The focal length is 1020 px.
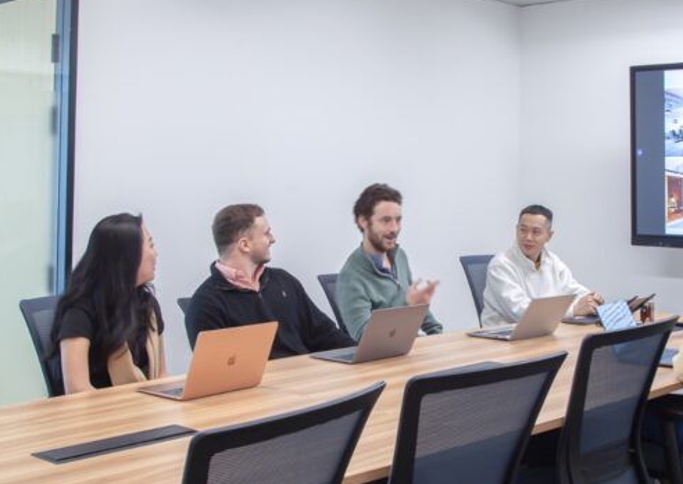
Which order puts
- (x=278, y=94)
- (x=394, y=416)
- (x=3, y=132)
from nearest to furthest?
(x=394, y=416), (x=3, y=132), (x=278, y=94)

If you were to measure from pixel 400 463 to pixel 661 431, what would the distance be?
1.51 meters

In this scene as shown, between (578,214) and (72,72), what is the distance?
360 cm

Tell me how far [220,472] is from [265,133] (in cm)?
390

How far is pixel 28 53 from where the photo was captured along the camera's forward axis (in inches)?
178

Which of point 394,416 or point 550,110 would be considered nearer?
point 394,416

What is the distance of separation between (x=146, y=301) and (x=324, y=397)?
80 centimetres

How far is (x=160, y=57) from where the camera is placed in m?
4.91

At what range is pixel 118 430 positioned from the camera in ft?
8.42

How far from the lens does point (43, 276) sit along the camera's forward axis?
15.0 feet

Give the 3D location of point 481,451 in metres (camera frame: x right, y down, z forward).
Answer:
(0.31, 0.46, 2.23)

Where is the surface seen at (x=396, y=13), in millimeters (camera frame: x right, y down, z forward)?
(329, -1360, 6166)

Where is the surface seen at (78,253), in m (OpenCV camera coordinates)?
(-1.16, 0.05, 4.57)

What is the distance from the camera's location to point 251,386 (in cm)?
315

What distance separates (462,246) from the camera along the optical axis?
667 cm

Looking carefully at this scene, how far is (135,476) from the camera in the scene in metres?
2.14

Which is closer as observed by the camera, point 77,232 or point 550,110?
point 77,232

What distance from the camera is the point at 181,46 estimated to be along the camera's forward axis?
500 cm

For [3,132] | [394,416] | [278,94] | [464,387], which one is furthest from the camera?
[278,94]

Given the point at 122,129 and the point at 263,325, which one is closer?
the point at 263,325

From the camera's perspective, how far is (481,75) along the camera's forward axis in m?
6.79

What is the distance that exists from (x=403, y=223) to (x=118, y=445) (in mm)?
4001

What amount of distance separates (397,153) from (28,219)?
2.41 metres
